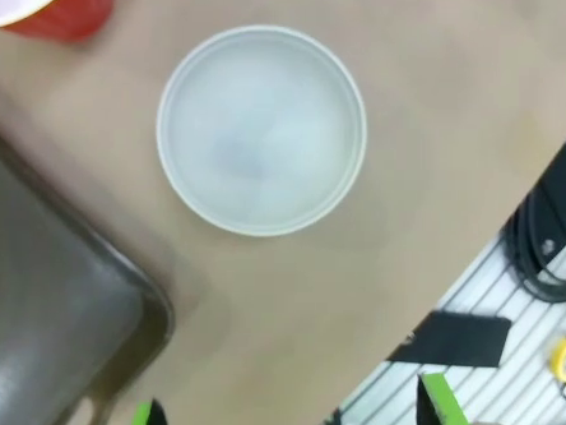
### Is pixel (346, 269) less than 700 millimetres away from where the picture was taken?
yes

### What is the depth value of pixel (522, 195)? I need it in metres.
roughly 0.32 metres

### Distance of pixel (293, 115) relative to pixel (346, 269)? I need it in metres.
roughly 0.11 metres

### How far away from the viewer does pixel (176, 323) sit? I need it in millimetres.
roughly 293 millimetres

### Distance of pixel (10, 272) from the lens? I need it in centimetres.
roughly 27 centimetres

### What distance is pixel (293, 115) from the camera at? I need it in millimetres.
roughly 288 millimetres

